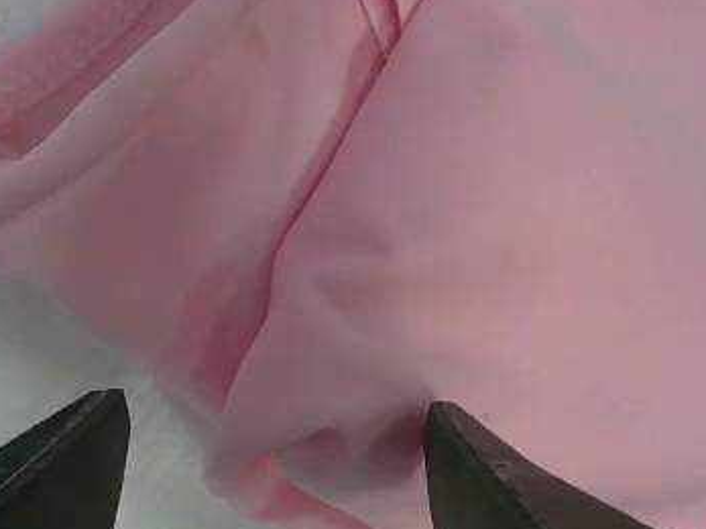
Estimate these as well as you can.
So how far away from us is the spot at (108, 497) in this picture? Use cm. A rough figure will do. 14 centimeters
Find the distance between the pink shirt seen at (548, 173) and the camera. Use cm. A rough figure will do. 17 centimeters
Can you estimate how far the spot at (108, 497) is from the pink shirt seen at (548, 173)? Use cm. A rough figure will do. 11 centimeters
What's the depth to the spot at (621, 116)? Use cm. A rough figure will do. 17 centimeters
Tell me how far it is between the spot at (513, 17) and the spot at (255, 513). Use cm. A rough figure will do. 11 centimeters
Depth estimate for the spot at (353, 66), please. Use cm. A rough figure will do. 16 centimeters
does the spot at (342, 365) exceed 19 centimeters in distance from the camera
Return a boolean. False
